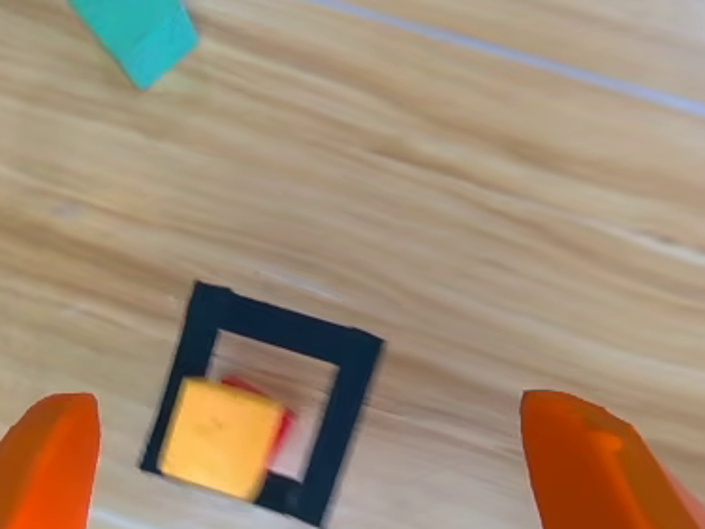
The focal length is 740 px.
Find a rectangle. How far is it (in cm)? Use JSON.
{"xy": [260, 403], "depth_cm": 30.2}
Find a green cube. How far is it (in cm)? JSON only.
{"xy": [134, 16], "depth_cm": 33.9}
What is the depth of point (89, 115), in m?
0.384
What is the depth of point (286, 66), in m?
0.375
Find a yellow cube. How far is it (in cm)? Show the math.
Pixel: (222, 439)
Edges: (170, 420), (274, 455)
Apparent span = √((274 − 170)² + (455 − 420)²) = 110 px
Physical span ≈ 4.5 cm
Distance from the camera = focal length × physical span / apparent span = 740 × 4.5 / 110 = 30.3 cm
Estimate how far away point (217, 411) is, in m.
0.302
